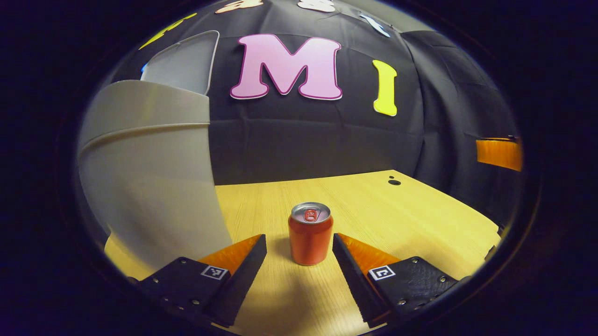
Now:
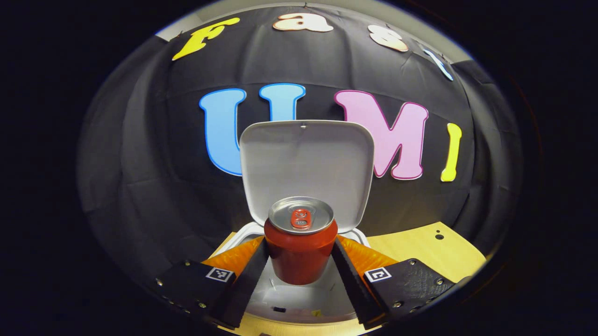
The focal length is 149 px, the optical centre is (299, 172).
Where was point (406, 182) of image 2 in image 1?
[324, 104]
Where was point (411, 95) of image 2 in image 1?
[323, 35]
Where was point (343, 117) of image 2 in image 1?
[242, 52]
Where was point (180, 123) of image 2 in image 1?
out of view
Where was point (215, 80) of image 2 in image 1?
out of view
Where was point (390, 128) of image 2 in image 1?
[292, 54]
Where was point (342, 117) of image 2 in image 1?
[242, 52]
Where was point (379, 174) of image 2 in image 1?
[283, 91]
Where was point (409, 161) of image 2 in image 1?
[321, 81]
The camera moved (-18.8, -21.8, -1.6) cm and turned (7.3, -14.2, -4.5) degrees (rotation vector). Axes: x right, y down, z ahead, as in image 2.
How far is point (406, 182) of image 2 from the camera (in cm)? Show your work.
Match in image 1: (324, 104)
Lens distortion: too large to triangulate
Estimated depth: about 44.8 cm
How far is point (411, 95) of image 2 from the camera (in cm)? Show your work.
Match in image 1: (323, 35)
Lens distortion: too large to triangulate
Estimated depth: about 34.8 cm
